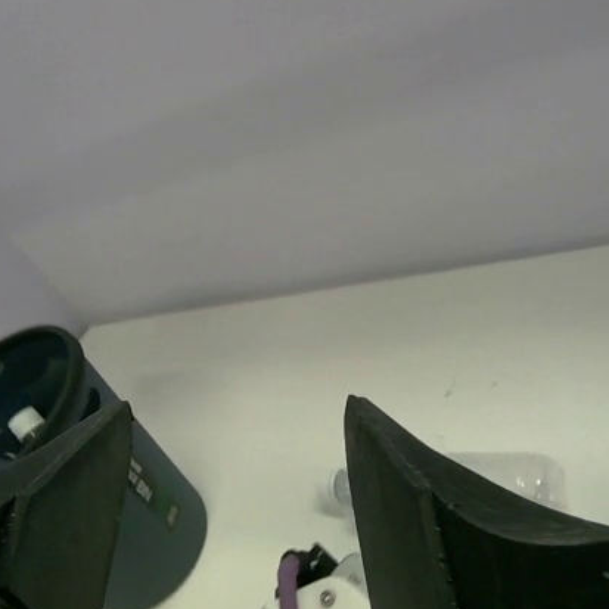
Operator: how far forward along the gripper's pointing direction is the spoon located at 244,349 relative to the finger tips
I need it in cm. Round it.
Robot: spoon not visible
